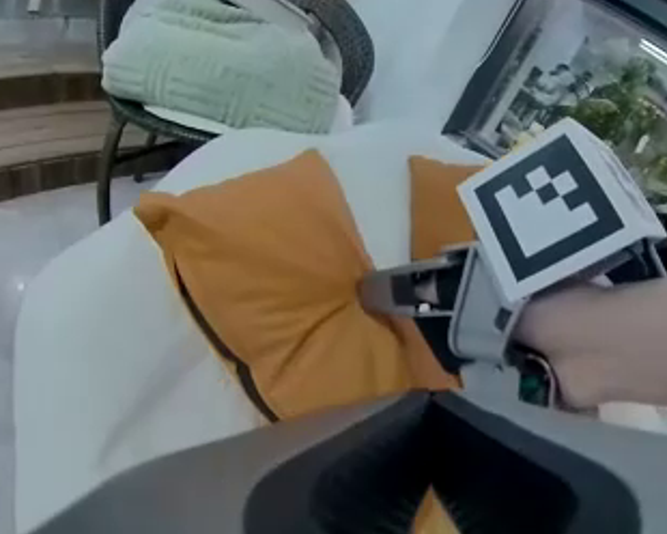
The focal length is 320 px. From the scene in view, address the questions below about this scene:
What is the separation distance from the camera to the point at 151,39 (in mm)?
405

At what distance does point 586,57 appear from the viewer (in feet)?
2.104

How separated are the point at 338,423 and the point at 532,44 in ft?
3.781

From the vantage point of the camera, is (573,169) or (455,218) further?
(455,218)

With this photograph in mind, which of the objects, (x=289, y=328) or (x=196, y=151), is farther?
(x=196, y=151)

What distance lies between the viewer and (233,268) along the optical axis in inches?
9.12

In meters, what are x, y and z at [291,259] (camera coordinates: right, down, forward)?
(-0.030, -0.005, 0.240)

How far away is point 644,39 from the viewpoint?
496 mm

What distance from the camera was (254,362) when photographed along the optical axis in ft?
0.772

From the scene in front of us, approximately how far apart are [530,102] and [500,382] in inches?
40.66

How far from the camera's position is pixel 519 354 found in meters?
0.144

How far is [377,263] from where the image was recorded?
1.578 feet

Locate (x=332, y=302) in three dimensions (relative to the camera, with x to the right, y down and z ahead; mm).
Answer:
(-1, 27, 249)

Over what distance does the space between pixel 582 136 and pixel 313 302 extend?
20.1 centimetres

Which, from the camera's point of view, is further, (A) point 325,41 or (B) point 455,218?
(A) point 325,41

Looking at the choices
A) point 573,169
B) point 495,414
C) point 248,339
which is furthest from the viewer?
point 248,339

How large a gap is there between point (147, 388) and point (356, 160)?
37.3 centimetres

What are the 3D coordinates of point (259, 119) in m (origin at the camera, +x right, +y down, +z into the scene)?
(-0.113, -0.206, 0.449)

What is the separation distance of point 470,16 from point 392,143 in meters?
0.454

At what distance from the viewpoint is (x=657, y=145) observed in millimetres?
577

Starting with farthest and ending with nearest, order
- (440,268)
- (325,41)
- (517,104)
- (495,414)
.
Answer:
1. (517,104)
2. (325,41)
3. (440,268)
4. (495,414)

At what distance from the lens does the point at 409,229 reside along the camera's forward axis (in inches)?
18.77

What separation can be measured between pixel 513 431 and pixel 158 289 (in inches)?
13.79
